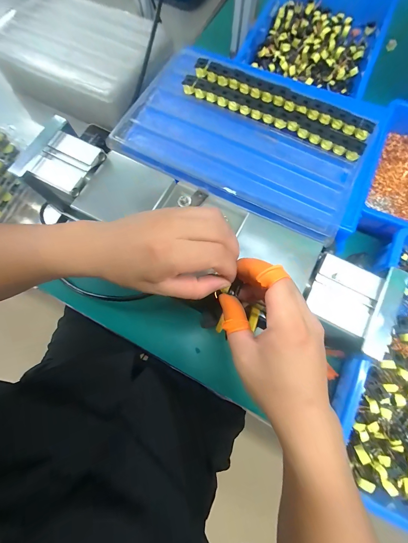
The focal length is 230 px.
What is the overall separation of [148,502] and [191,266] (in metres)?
0.233

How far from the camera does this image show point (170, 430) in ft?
1.001

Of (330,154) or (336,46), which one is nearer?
(330,154)

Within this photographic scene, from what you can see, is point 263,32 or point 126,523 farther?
point 263,32

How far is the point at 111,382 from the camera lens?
303 mm

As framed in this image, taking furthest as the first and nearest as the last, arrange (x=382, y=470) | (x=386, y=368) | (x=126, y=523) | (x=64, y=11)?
(x=64, y=11)
(x=386, y=368)
(x=382, y=470)
(x=126, y=523)

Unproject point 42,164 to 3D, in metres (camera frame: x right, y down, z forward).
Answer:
(-0.208, -0.138, 0.302)

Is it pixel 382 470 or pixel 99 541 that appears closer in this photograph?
pixel 99 541

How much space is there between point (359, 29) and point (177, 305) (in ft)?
2.365

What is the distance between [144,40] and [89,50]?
10.8 centimetres

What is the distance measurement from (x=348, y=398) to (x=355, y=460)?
0.082 meters

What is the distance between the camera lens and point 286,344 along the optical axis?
0.162m

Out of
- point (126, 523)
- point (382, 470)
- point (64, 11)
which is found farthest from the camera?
point (64, 11)

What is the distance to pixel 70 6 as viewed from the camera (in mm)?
480

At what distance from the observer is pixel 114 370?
1.039ft

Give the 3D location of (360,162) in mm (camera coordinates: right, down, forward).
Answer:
(207, -144, 310)

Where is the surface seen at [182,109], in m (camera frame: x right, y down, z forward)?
(-0.031, -0.240, 0.346)

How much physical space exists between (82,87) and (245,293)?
475mm

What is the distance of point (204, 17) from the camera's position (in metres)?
0.639

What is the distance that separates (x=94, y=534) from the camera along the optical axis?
18.6cm

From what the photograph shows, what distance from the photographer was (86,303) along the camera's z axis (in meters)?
0.386

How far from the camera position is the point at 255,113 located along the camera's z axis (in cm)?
32.8

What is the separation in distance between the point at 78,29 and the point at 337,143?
55.1cm
